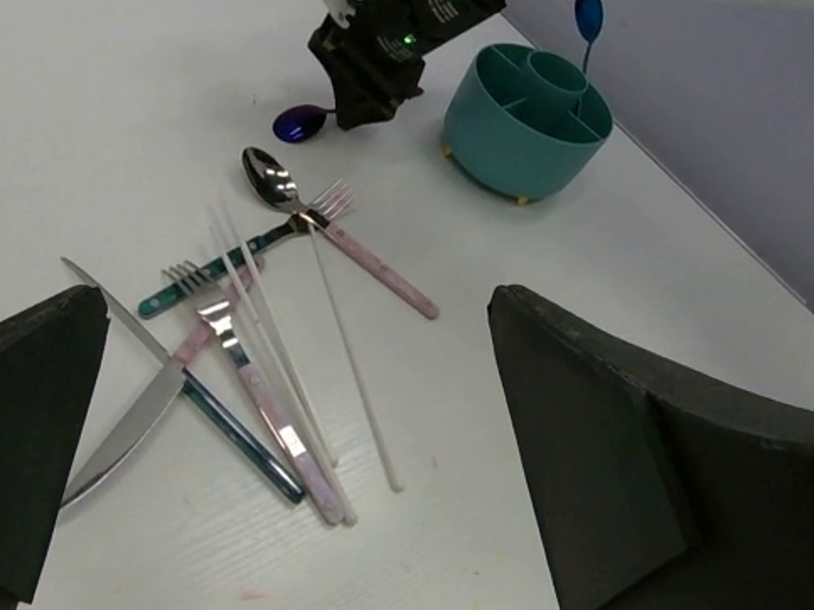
To approach the teal cup from the side away from the pink-handled fork at (267,398), do I come in from the left or right, in the camera view? right
The green-handled fork at (162,300) should sit in the middle of the final image. Adding canvas is not allowed, only trimming: which side, right or left? right
Which direction, left or right as seen in the image, should the pink-handled fork at (267,398) be nudged to get it farther from the teal cup? left
Which side of the image has the green-handled fork at (162,300) in it, left or right? left
To stretch a string straight from the camera to one object, which needs the shorter string, the teal cup or the pink-handled fork at (267,398)? the pink-handled fork
